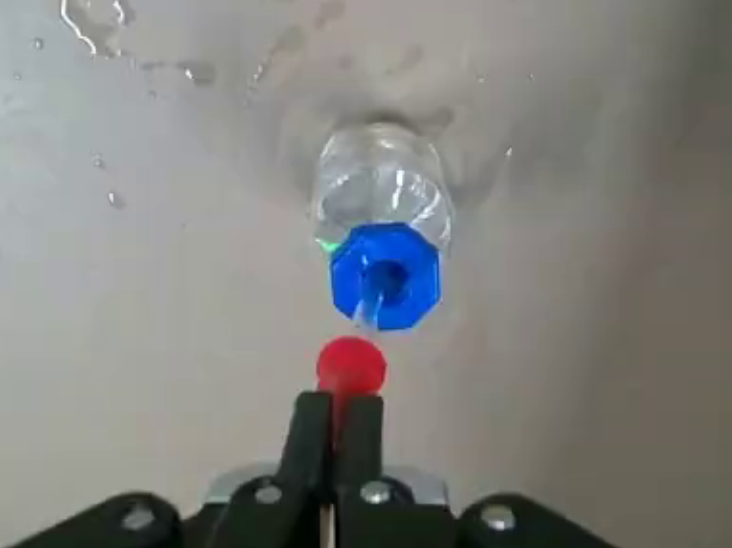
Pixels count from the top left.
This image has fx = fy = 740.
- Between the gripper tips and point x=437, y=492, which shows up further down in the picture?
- Point x=437, y=492.
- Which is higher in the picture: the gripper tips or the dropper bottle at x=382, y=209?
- The dropper bottle at x=382, y=209.
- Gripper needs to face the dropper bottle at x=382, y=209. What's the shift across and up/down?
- Right 0.8 centimeters, then up 2.7 centimeters.
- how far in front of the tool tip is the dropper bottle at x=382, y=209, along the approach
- 11.8 centimeters.
